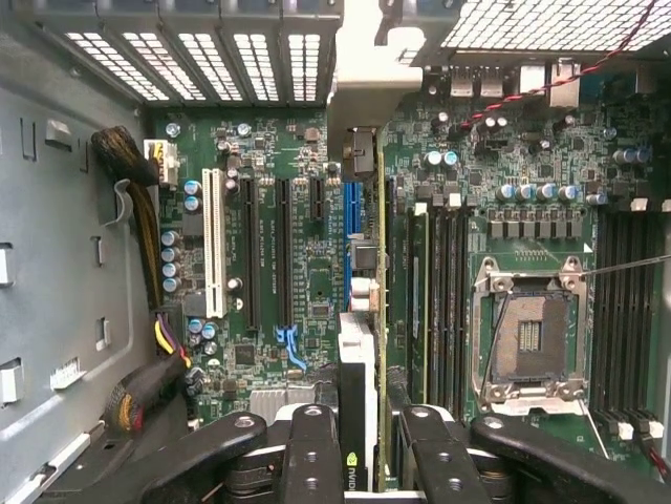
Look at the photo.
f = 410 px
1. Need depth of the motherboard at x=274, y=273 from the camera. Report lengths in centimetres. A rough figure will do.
25 centimeters
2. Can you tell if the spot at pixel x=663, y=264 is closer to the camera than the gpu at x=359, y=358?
no
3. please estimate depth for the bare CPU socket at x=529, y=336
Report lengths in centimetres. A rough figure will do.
26 centimeters
